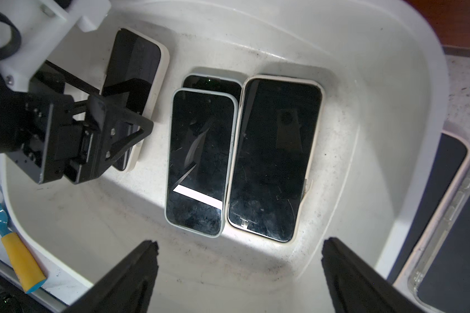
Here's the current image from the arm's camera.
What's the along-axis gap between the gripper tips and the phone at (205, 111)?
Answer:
13.3 centimetres.
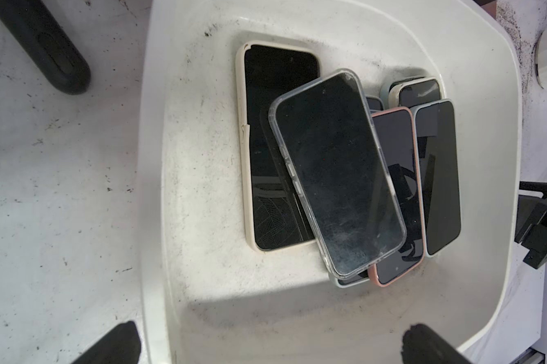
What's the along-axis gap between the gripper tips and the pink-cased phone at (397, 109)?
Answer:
20.5 centimetres.
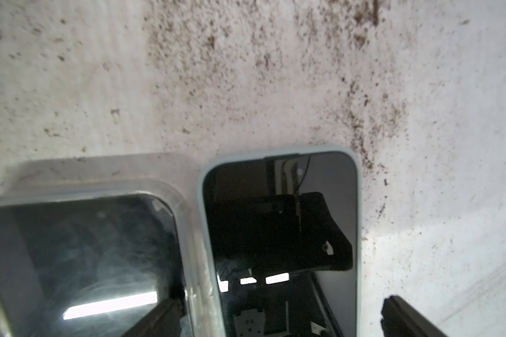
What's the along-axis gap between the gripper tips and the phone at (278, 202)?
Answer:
2.9 centimetres.
